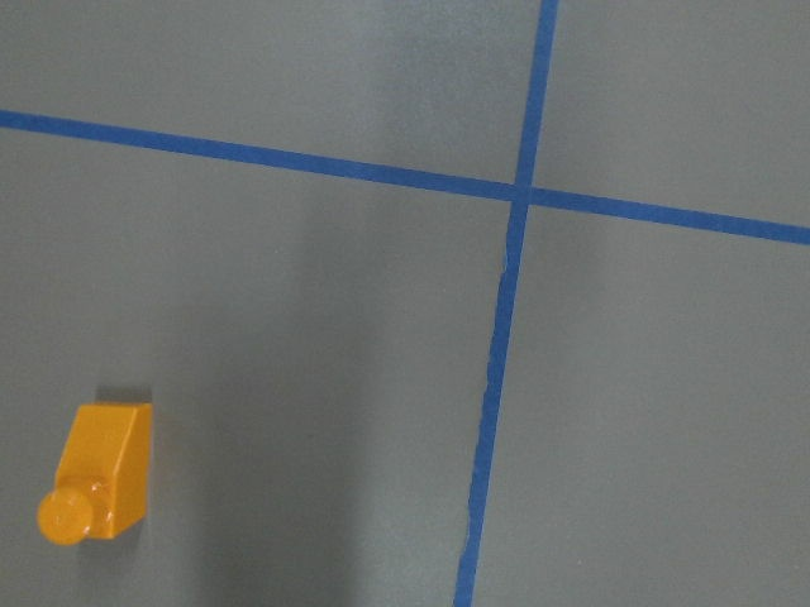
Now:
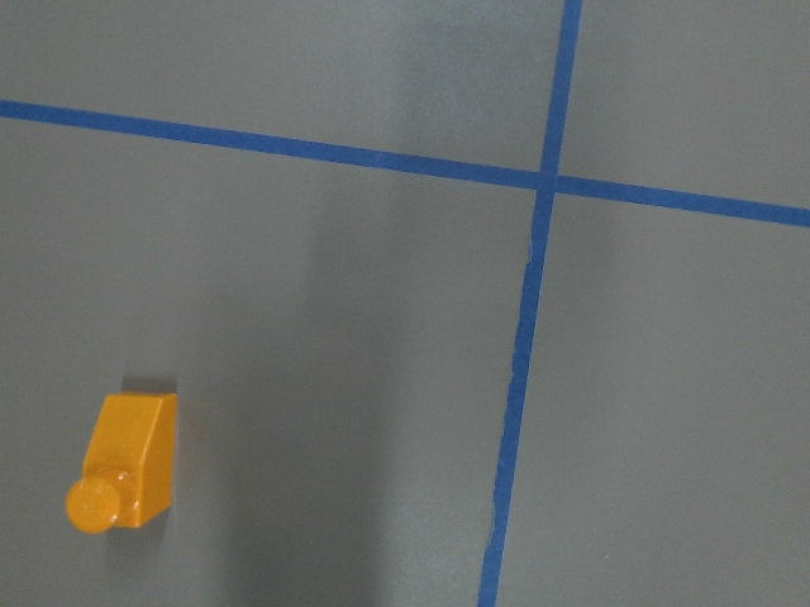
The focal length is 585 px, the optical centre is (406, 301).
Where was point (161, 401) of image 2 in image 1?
[135, 411]
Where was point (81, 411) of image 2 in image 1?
[54, 421]
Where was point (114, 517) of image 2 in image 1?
[87, 529]
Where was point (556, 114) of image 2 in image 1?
[530, 128]
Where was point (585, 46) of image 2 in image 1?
[559, 61]
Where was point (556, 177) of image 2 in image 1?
[530, 189]
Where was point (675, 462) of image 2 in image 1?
[646, 469]
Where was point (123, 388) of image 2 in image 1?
[97, 399]
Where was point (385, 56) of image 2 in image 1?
[363, 68]
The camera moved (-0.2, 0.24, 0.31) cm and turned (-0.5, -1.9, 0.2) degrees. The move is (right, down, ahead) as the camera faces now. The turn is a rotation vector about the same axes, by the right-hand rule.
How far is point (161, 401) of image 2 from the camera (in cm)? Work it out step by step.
Match in image 1: (135, 411)
Lens distortion: small
With the camera's turn undone = (135, 411) rotated by (0.5, 1.9, -0.2) degrees = (159, 405)
Disparity in y = 405 − 401 = 4 px, too small to triangulate
Estimated depth ≈ 31.5 cm
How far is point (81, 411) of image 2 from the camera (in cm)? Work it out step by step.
Match in image 1: (54, 421)
Lens distortion: small
With the camera's turn undone = (54, 421) rotated by (0.5, 1.9, -0.2) degrees = (81, 415)
Disparity in y = 415 − 411 = 4 px, too small to triangulate
Estimated depth ≈ 33.2 cm
